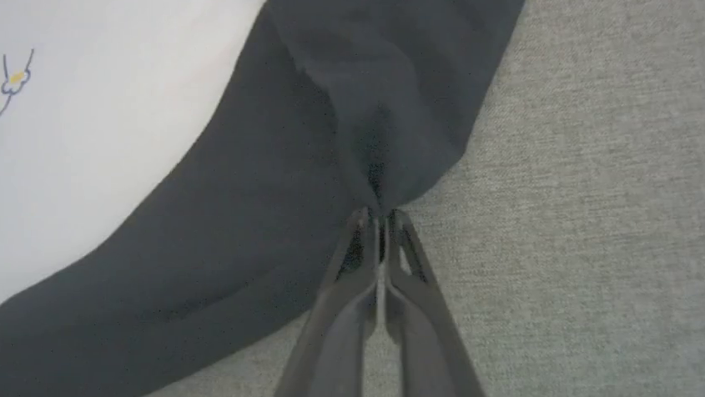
Q1. What is the distance between the camera and pixel (279, 74)?
A1. approx. 154 millimeters

Q2. depth from camera for pixel (63, 370)
A2. approx. 161 millimeters

Q3. Is pixel (274, 226) in front of pixel (591, 299), as seen from the camera?
A3. no

Q4. how far is pixel (279, 74) from pixel (274, 226) in real life
A4. approx. 57 millimeters

Q5. What's the camera depth reading for pixel (703, 389)?
A5. approx. 112 millimeters

Q6. What's the distance from my viewpoint to pixel (107, 312)?
A6. approx. 157 millimeters

Q7. Along the viewing direction, how far away is pixel (171, 341)?
A7. approx. 154 millimeters

